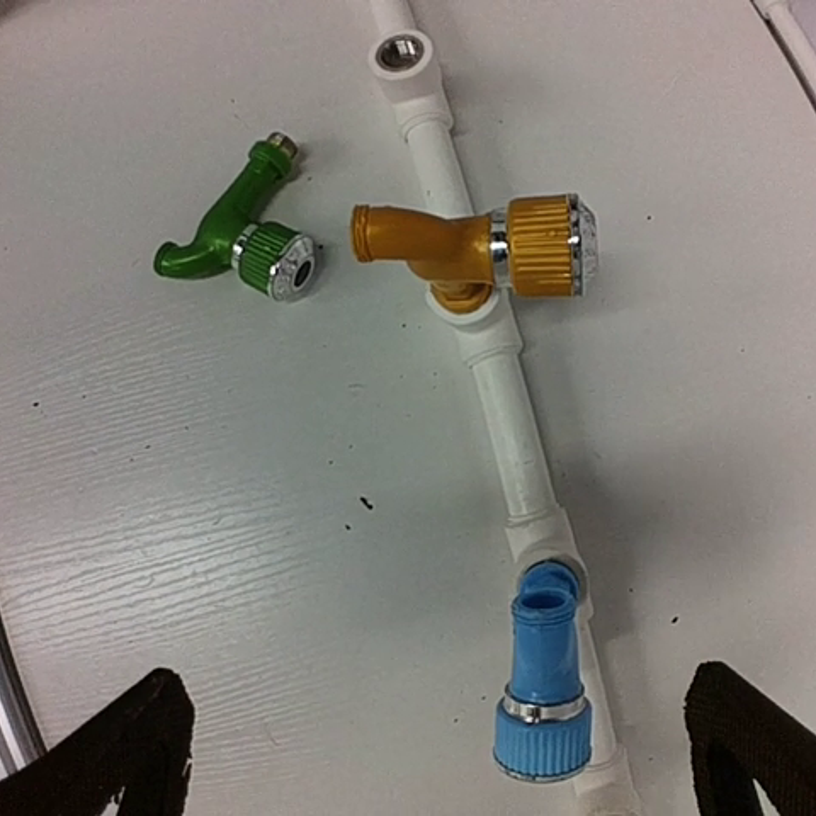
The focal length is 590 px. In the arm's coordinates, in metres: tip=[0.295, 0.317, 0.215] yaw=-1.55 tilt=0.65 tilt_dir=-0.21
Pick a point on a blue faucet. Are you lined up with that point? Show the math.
Blue faucet: at (543, 689)
Going straight down, the gripper lands at: (374, 571)
Error right in the image ≈ 0.050 m
Error up in the image ≈ -0.032 m
Image right, in the arm's axes = (cos(yaw), sin(yaw)) = (cos(-1.55), sin(-1.55)) = (0.021, -1.000)
Image up, in the arm's axes = (-sin(yaw), cos(yaw)) = (1.000, 0.021)
Move = error right × image right + error up × image up = 0.050 × (0.021, -1.000) + (-0.032) × (1.000, 0.021) = (-0.031, -0.051) m
New position = tip + move = (0.295, 0.317) + (-0.031, -0.051) = (0.264, 0.266) m
Distance to move = √((-0.031)² + (-0.051)²) = 0.060 m
Lined up (within 0.02 m)? 0.060 ≥ 0.02, so no
